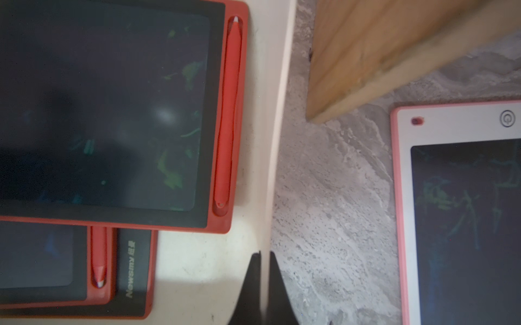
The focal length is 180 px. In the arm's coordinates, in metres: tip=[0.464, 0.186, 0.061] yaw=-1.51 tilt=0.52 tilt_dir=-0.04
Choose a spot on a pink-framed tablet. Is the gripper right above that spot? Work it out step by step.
Pink-framed tablet: at (456, 145)
Where the gripper would land: (258, 233)
Error right in the picture ≈ 0.156 m
Error up in the picture ≈ 0.065 m
Picture right, in the arm's axes = (cos(yaw), sin(yaw)) = (cos(-1.51), sin(-1.51)) = (0.061, -0.998)
Picture up, in the arm's axes = (-sin(yaw), cos(yaw)) = (0.998, 0.061)
Move = error right × picture right + error up × picture up = 0.156 × (0.061, -0.998) + 0.065 × (0.998, 0.061) = (0.074, -0.152) m
Target = tip + move = (0.464, 0.186) + (0.074, -0.152) = (0.538, 0.034) m
Distance to move = √(0.074² + (-0.152)²) = 0.169 m
Lined up (within 0.02 m)? 0.169 ≥ 0.02, so no
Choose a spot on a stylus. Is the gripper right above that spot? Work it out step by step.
Stylus: at (232, 60)
Where the gripper would land: (258, 233)
Error right in the picture ≈ -0.018 m
Error up in the picture ≈ 0.111 m
Picture right, in the arm's axes = (cos(yaw), sin(yaw)) = (cos(-1.51), sin(-1.51)) = (0.061, -0.998)
Picture up, in the arm's axes = (-sin(yaw), cos(yaw)) = (0.998, 0.061)
Move = error right × picture right + error up × picture up = -0.018 × (0.061, -0.998) + 0.111 × (0.998, 0.061) = (0.110, 0.025) m
Target = tip + move = (0.464, 0.186) + (0.110, 0.025) = (0.574, 0.211) m
Distance to move = √(0.110² + 0.025²) = 0.113 m
Lined up (within 0.02 m)? 0.113 ≥ 0.02, so no
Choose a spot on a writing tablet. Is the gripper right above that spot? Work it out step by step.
Writing tablet: at (111, 76)
Where the gripper would land: (258, 233)
Error right in the picture ≈ -0.093 m
Error up in the picture ≈ 0.099 m
Picture right, in the arm's axes = (cos(yaw), sin(yaw)) = (cos(-1.51), sin(-1.51)) = (0.061, -0.998)
Picture up, in the arm's axes = (-sin(yaw), cos(yaw)) = (0.998, 0.061)
Move = error right × picture right + error up × picture up = -0.093 × (0.061, -0.998) + 0.099 × (0.998, 0.061) = (0.093, 0.099) m
Target = tip + move = (0.464, 0.186) + (0.093, 0.099) = (0.557, 0.285) m
Distance to move = √(0.093² + 0.099²) = 0.136 m
Lined up (within 0.02 m)? 0.136 ≥ 0.02, so no
